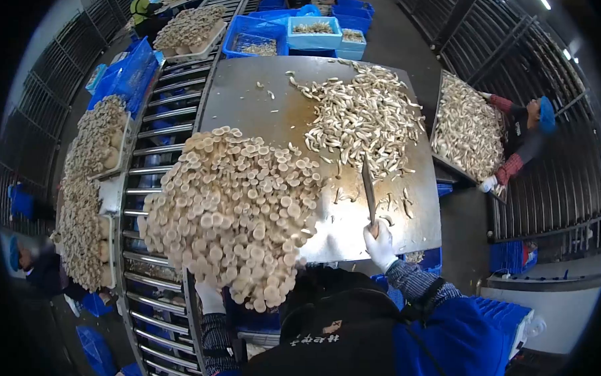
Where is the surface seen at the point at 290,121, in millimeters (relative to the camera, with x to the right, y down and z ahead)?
(-50, -330, 974)

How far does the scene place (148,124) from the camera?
106.3 cm

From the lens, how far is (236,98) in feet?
3.272

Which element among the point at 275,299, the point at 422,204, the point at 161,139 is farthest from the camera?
the point at 161,139

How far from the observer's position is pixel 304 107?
998 mm

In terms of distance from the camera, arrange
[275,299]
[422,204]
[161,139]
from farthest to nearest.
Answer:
[161,139], [422,204], [275,299]

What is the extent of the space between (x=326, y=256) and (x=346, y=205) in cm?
24.4

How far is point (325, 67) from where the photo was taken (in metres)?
1.074

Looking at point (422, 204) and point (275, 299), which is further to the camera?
point (422, 204)

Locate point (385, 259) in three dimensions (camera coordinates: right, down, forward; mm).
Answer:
(228, 194, 495)

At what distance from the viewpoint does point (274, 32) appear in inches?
55.99

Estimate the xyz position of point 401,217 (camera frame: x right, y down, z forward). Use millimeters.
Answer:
(483, 144, 888)

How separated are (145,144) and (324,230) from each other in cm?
137.2

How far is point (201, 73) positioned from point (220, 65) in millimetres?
208

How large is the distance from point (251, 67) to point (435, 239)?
1422 mm

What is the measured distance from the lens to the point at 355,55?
196.6cm

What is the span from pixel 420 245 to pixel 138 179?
1.679m

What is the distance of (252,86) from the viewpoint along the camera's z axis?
101.5 centimetres

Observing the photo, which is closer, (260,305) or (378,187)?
(260,305)

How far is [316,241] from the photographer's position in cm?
87.2

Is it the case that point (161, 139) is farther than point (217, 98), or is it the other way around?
point (161, 139)

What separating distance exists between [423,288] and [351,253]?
0.480 meters

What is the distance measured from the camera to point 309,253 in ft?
2.813
